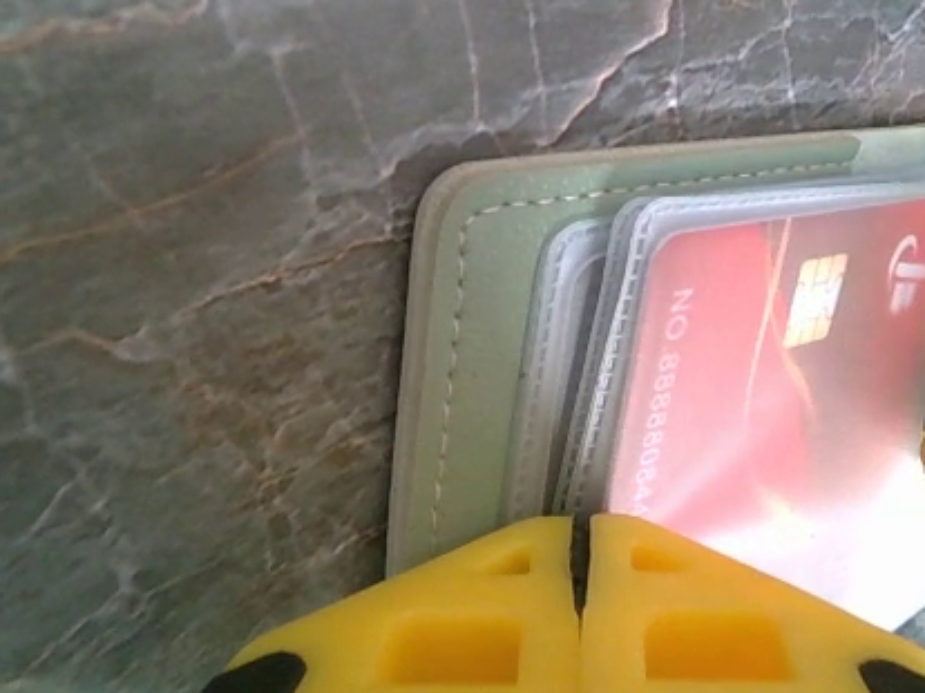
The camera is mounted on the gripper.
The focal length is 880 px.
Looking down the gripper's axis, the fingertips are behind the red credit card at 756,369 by 15 mm.
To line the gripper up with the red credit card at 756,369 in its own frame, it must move 14 mm up.
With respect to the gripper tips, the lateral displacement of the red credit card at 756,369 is 20 mm right.
